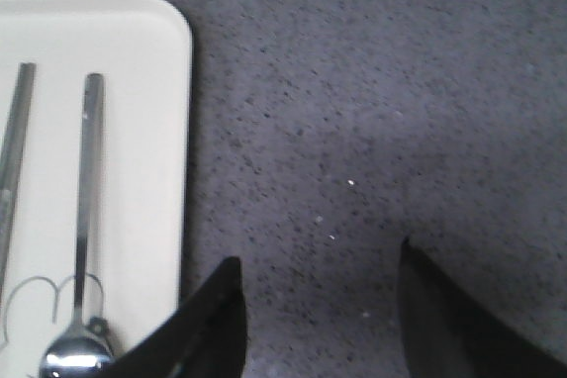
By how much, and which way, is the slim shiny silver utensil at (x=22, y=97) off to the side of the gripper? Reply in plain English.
Compared with the fingertips, the slim shiny silver utensil at (x=22, y=97) sits off to the side by 16 cm to the left.
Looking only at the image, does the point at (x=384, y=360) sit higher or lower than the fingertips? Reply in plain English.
In the image, the point at (x=384, y=360) appears lower than the fingertips.
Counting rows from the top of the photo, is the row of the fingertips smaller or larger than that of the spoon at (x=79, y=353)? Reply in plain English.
The row number is smaller for the fingertips.
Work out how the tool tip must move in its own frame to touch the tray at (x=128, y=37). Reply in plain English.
Using the gripper's own axes, the move from the fingertips to the tray at (x=128, y=37) is 11 cm to the left, 4 cm up and 19 cm forward.
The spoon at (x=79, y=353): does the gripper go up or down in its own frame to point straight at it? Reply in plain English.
To aim directly at the spoon at (x=79, y=353), the end effector must shift, in its own frame, down.
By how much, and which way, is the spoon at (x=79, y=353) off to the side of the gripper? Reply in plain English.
Compared with the fingertips, the spoon at (x=79, y=353) sits off to the side by 11 cm to the left.
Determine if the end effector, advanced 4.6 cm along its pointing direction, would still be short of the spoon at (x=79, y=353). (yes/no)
Yes.
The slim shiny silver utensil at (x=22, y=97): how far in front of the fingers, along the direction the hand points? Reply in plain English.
The gripper's remaining advance to be level with the slim shiny silver utensil at (x=22, y=97) is 17 cm.
